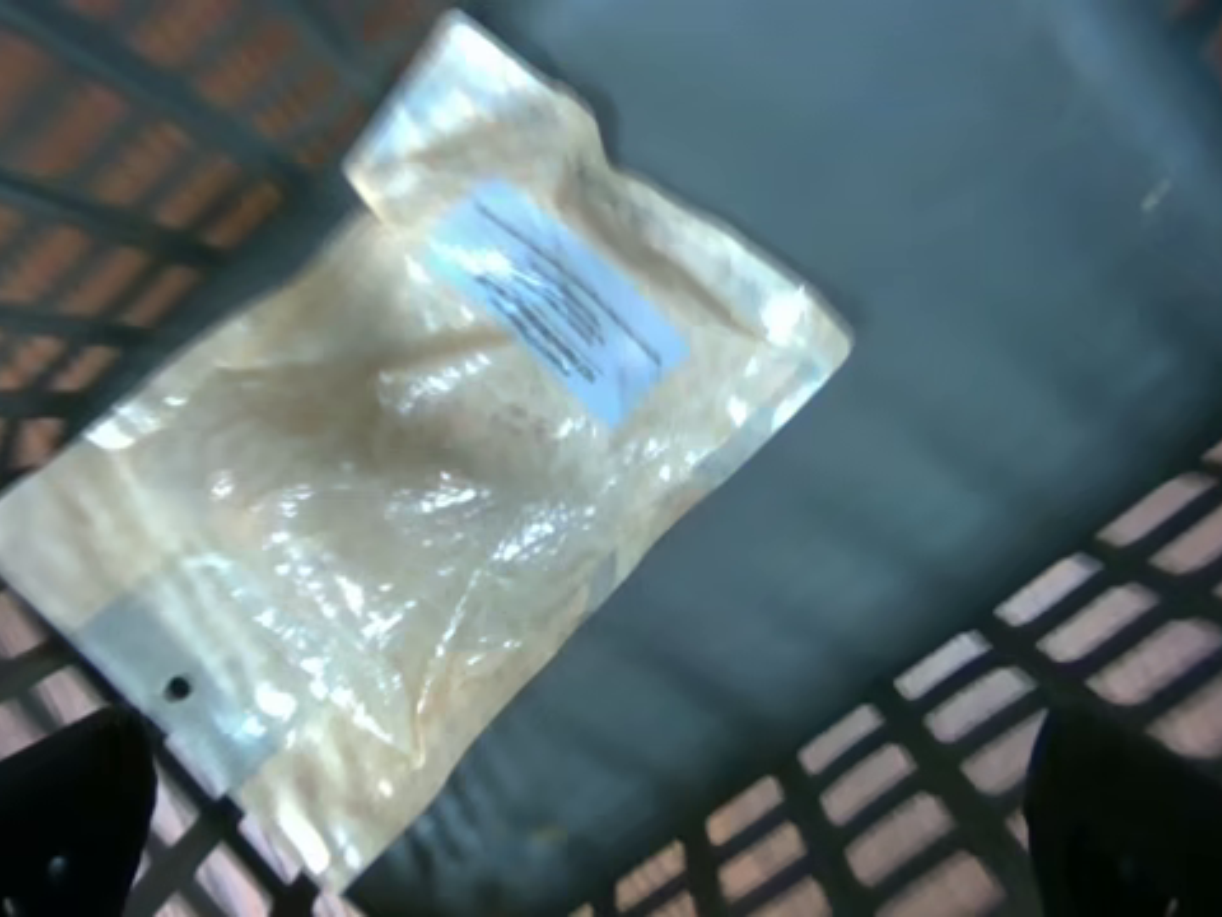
> Work out how long the pale blue label located at (507, 253) is. Measure in centimeters.
7.5 centimeters.
> Teleop here, how wide is the pale blue label located at (507, 253) so I can set the jaws, in centimeters?
3.2 centimeters.
> For this image, determine the depth of the pale blue label located at (507, 253). Measure in centimeters.
23.5 centimeters.
